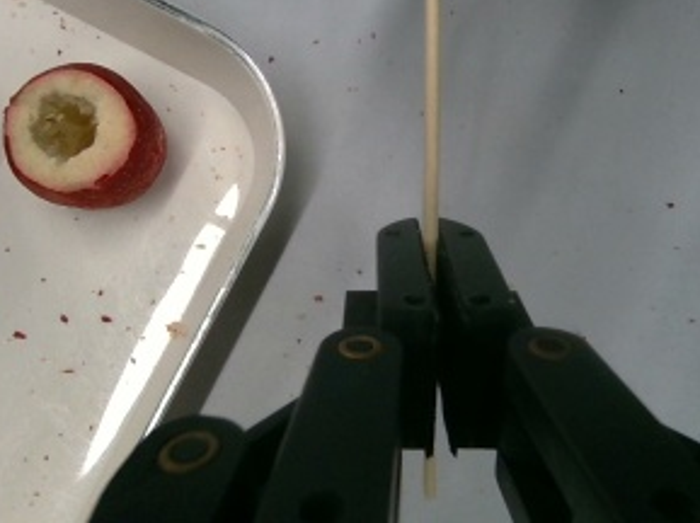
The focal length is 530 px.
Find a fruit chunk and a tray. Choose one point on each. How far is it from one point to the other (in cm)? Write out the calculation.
Fruit chunk: pixel (83, 129), depth ≈ 11.0 cm
Tray: pixel (37, 308), depth ≈ 12.1 cm
Difference in the image plane ≈ 4.3 cm
Depth difference = 12.1 − 11.0 = 1.1 cm
Distance = √(difference in the image plane² + depth difference²) = √(4.3² + 1.1²) = 4.4 cm
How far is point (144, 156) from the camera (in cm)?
11.1
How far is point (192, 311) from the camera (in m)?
0.124
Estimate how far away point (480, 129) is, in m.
0.134
